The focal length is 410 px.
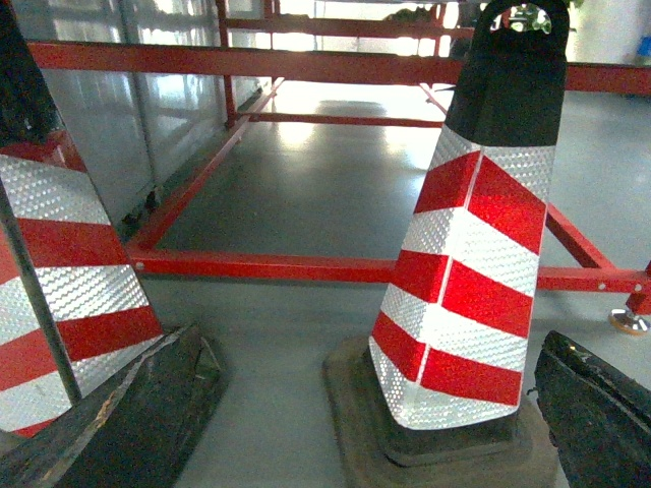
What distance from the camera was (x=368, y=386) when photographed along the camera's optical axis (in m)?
0.744

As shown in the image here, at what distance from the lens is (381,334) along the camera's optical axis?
69.5cm

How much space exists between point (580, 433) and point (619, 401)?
0.51 inches

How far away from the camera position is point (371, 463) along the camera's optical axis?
64.2 cm

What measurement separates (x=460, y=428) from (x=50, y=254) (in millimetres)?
607

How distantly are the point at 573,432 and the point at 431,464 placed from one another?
25.00 inches

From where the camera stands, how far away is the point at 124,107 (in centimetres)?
111.9

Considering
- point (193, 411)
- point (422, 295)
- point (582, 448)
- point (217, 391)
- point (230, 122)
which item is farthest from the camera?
point (230, 122)

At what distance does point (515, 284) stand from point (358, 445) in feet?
1.191

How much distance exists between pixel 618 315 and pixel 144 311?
103.1 centimetres

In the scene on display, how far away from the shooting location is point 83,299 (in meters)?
0.513

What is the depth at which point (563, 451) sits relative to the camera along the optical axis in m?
0.089

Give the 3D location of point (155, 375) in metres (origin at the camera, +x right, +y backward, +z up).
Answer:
(-0.035, -0.080, -0.024)

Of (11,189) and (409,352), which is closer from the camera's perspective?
(11,189)

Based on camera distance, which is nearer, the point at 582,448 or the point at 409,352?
the point at 582,448

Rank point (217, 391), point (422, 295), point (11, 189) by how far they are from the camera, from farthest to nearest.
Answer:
point (217, 391), point (422, 295), point (11, 189)

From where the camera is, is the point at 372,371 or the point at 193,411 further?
the point at 372,371

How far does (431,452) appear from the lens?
0.636 metres

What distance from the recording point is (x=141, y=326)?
2.039ft

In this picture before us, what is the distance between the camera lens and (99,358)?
545mm

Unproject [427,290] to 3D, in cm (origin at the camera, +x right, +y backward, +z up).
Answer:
(12.0, -53.9, -4.8)

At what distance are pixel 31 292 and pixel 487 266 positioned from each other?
1.739 ft

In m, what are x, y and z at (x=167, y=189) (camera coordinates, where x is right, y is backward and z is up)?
(-0.587, -1.430, 0.225)
